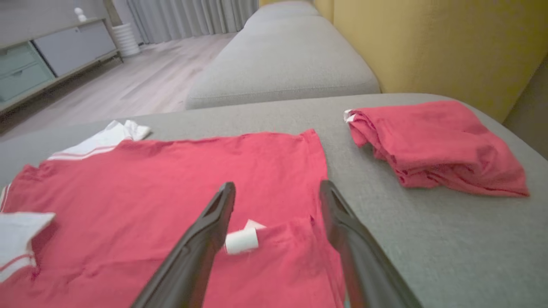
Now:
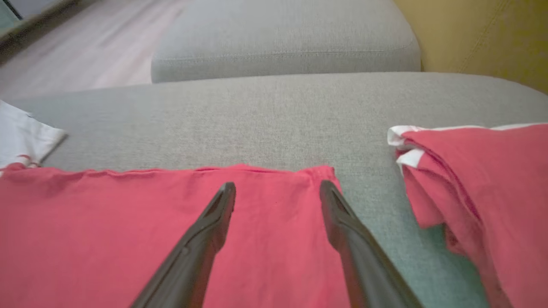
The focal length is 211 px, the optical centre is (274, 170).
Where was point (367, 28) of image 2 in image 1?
[338, 72]
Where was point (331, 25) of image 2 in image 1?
[314, 71]
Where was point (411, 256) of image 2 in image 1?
[357, 164]
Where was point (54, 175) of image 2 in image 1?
[155, 143]
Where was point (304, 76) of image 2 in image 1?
[297, 99]
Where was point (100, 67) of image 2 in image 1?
[125, 114]
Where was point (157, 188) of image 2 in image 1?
[218, 147]
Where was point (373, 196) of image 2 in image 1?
[338, 144]
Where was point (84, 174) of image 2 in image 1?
[174, 142]
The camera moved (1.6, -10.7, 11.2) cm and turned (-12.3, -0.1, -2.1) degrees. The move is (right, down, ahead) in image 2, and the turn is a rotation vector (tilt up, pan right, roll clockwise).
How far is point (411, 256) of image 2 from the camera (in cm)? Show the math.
Match in image 1: (357, 164)
Lens distortion: small
Without the rotation = (357, 164) rotated by (12.3, 0.1, 2.1) degrees = (361, 121)
Shift in y = 121 - 256 = -135 px
Pixels from centre = 121 - 170 = -49 px
Depth = (focal length * move down - pixels from centre * move ahead) / shift = (211 * (-10.7) - (-49) * 11.2) / (-135) = (-2257.7 - (-548.8)) / (-135) = -1708.9 / (-135) = 12.7 cm
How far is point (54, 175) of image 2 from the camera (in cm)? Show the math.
Match in image 1: (155, 143)
Lens distortion: too large to triangulate
Depth ≈ 16.1 cm
